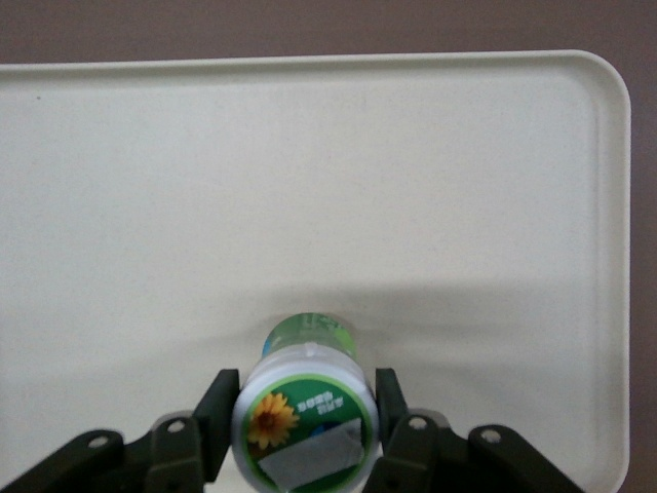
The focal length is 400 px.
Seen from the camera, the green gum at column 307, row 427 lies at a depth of 14 cm.
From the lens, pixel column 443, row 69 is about 23 cm away.
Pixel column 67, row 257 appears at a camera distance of 23 cm.
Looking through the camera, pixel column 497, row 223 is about 23 cm away.
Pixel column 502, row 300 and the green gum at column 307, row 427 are 15 cm apart.
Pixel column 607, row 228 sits 23 cm from the camera.
